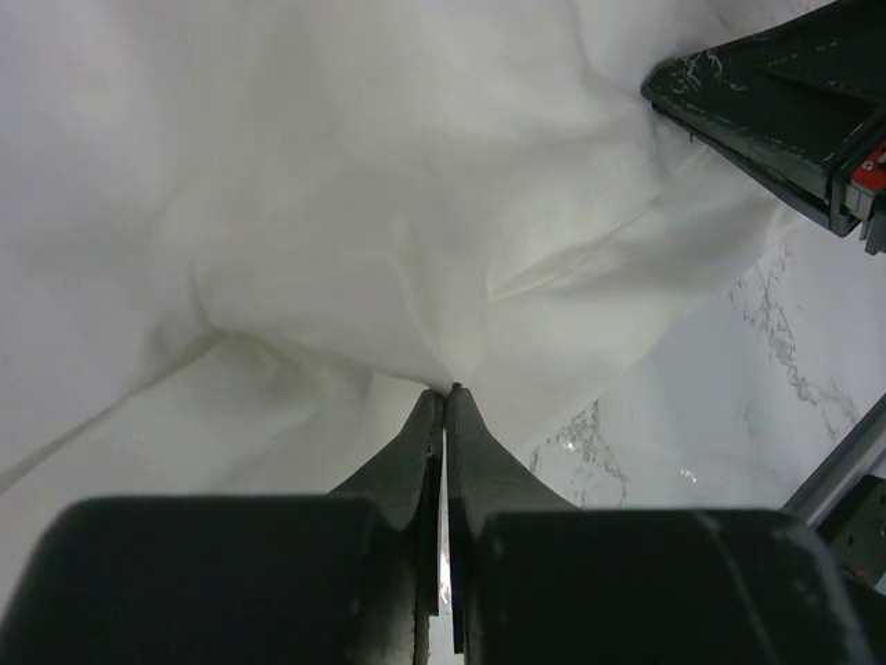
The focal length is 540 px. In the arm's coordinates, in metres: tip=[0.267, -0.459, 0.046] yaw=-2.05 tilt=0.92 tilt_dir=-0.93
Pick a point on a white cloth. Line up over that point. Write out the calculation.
White cloth: pixel (278, 207)
Going straight down, the gripper lands at: (399, 385)
Error right in the picture ~ -0.036 m
Error up in the picture ~ 0.056 m
Picture right, in the arm's axes = (cos(yaw), sin(yaw)) = (cos(-2.05), sin(-2.05)) = (-0.461, -0.887)
Picture up, in the arm's axes = (-sin(yaw), cos(yaw)) = (0.887, -0.461)
Move = error right * picture right + error up * picture up = -0.036 * (-0.461, -0.887) + 0.056 * (0.887, -0.461) = (0.066, 0.006) m
New position = tip + move = (0.267, -0.459) + (0.066, 0.006) = (0.333, -0.453) m
Distance to move = sqrt(0.066**2 + 0.006**2) = 0.066 m
Lined up before the move (within 0.02 m)? 0.066 >= 0.02, so no
